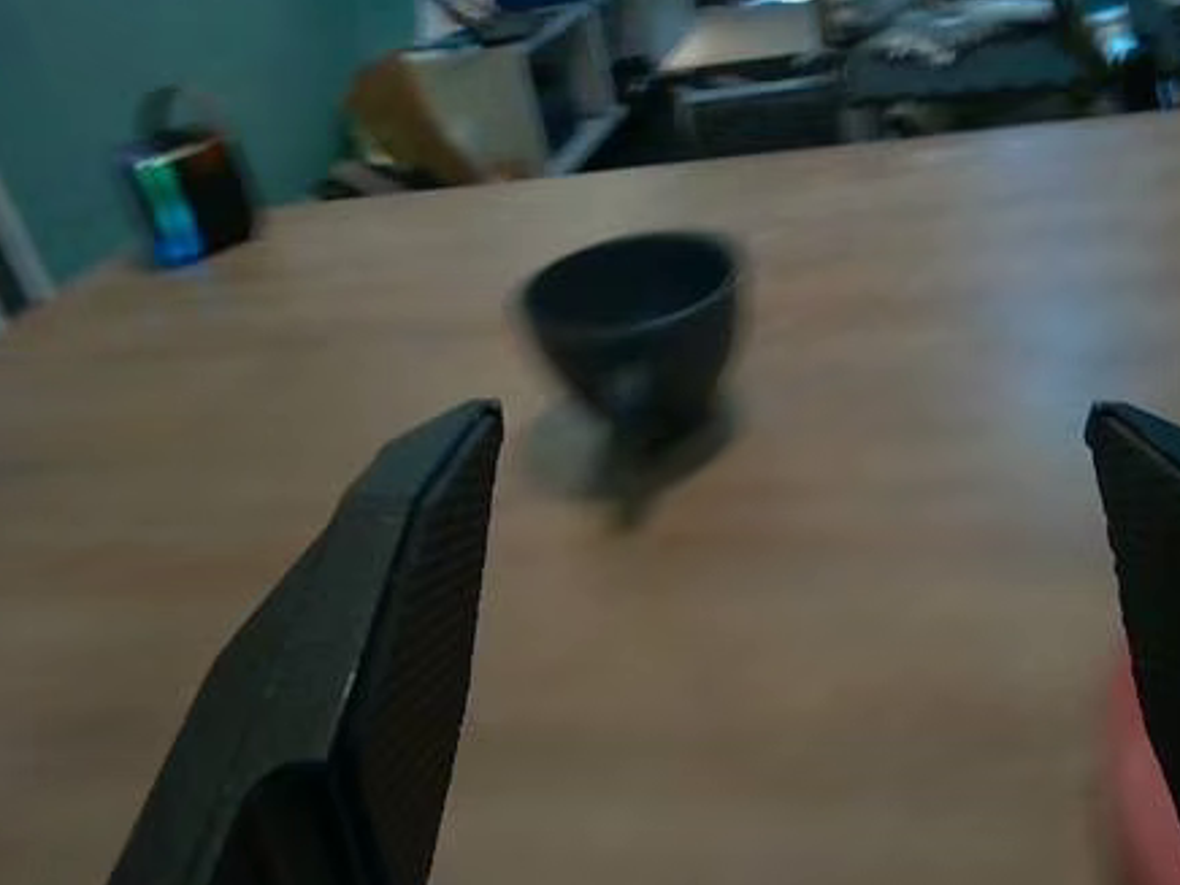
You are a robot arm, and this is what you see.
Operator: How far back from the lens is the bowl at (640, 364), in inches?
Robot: Approximately 15.4 in.
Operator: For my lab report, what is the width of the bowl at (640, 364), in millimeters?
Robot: It's about 72 mm across.
